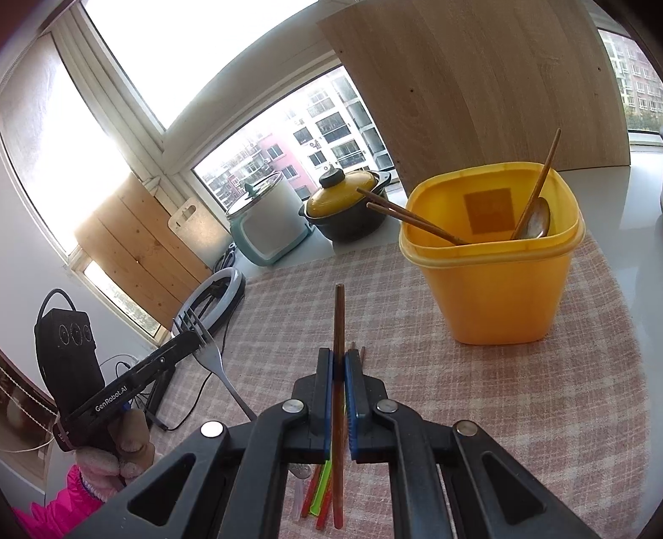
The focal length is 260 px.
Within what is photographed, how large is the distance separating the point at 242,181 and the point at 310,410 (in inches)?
31.29

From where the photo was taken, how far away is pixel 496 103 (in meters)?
0.312

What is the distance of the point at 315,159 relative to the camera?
0.650 meters

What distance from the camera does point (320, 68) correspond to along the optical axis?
1.385 feet

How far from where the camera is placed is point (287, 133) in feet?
1.996

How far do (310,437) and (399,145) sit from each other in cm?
48.3

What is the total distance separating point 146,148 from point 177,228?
306mm

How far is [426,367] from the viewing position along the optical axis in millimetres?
245

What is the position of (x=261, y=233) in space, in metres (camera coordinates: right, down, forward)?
(-0.151, -0.079, 0.542)

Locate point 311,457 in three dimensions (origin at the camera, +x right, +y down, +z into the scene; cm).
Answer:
(-0.6, 5.5, 6.2)

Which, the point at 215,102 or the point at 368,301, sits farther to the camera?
the point at 215,102

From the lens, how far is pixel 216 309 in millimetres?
515

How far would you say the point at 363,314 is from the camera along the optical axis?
346 mm

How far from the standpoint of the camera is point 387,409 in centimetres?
7.2

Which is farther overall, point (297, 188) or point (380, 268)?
point (297, 188)

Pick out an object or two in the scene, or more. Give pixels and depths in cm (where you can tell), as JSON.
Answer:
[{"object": "brown chopstick", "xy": [339, 323]}, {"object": "wooden spoon", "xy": [536, 204], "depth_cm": 17.2}, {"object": "yellow tub", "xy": [496, 264], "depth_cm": 13.8}]

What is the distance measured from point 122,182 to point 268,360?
0.677 m

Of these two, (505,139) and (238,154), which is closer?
(505,139)
